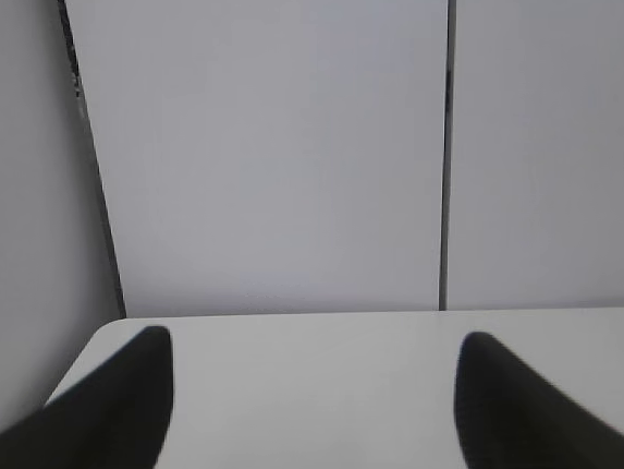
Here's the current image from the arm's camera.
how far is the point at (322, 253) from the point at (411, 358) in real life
Around 15.5 cm, point to point.

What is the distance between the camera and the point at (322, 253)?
62.3 cm from the camera.

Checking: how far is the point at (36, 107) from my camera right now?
It's roughly 54.8 cm from the lens.

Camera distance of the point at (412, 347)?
I'd say 56.0 cm.

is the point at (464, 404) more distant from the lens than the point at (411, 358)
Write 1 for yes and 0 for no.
0

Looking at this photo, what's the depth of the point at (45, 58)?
About 56.0 cm from the camera.

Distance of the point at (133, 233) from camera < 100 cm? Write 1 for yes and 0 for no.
1

